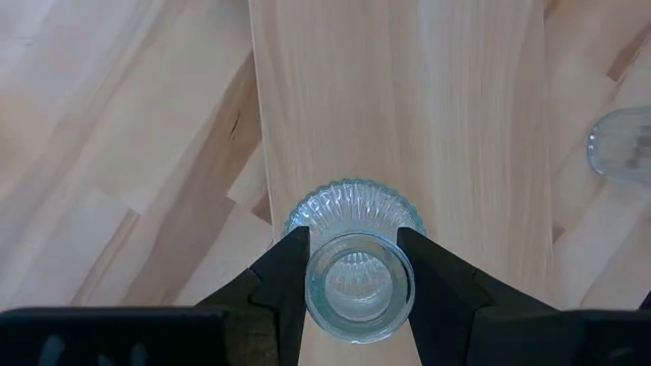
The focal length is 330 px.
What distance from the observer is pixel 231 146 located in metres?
0.256

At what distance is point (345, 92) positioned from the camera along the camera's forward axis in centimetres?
21.6

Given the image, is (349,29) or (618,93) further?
(618,93)

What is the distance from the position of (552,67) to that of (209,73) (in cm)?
28.0

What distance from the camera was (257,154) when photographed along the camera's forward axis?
0.258 m

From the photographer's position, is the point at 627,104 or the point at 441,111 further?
the point at 627,104

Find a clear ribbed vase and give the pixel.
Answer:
(354, 229)

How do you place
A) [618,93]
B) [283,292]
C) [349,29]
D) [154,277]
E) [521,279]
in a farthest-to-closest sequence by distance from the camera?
[618,93]
[154,277]
[521,279]
[349,29]
[283,292]

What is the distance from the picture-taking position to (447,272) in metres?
0.072

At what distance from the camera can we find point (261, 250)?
26.4cm

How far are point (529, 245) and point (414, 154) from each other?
0.108 metres

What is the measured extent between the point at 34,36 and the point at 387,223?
29.2 cm

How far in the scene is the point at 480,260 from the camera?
0.762ft

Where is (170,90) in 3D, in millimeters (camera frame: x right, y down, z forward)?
(-119, -72, 249)

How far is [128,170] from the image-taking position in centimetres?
25.0

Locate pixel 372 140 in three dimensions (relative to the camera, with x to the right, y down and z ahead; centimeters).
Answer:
(3.0, -3.0, 22.0)

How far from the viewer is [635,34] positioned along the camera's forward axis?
276 mm

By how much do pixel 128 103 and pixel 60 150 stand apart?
2.45 inches
